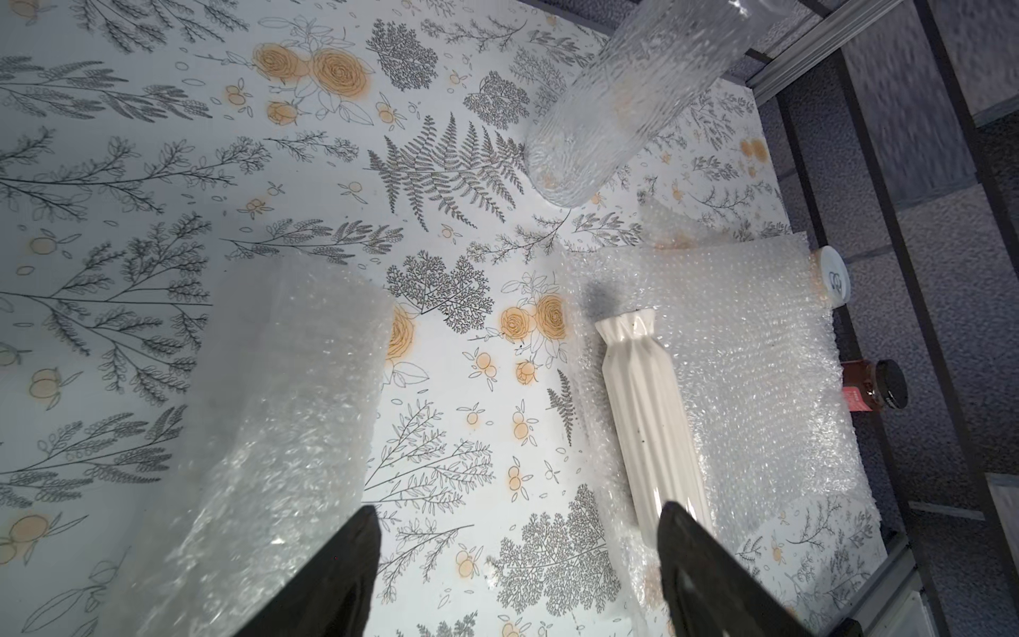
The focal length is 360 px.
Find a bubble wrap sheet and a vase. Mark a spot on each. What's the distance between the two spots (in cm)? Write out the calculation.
Bubble wrap sheet: at (744, 317), depth ~ 43.1 cm
Vase: at (677, 43), depth ~ 21.3 cm
Offset across the image ~ 23.7 cm
Depth offset = 43.1 - 21.3 = 21.8 cm
Total distance = sqrt(offset across the image**2 + depth offset**2) = sqrt(23.7**2 + 21.8**2) = 32.2 cm
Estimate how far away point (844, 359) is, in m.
0.591
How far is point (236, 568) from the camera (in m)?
0.138
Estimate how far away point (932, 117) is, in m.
0.493
